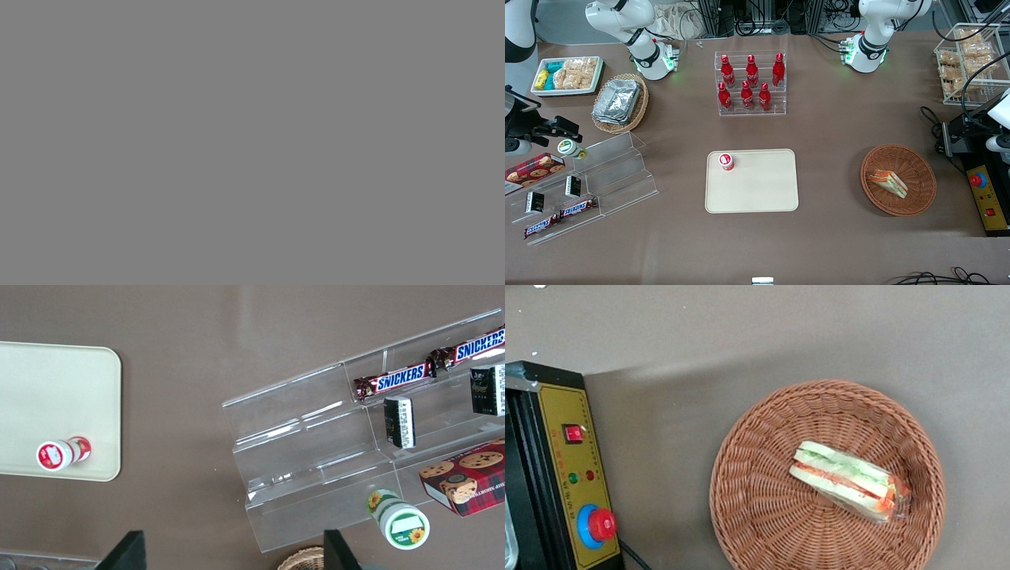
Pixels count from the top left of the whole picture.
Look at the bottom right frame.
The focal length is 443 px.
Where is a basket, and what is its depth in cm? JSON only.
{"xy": [736, 530], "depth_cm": 58.1}
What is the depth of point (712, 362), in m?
0.598
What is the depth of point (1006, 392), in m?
0.571
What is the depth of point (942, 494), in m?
0.534
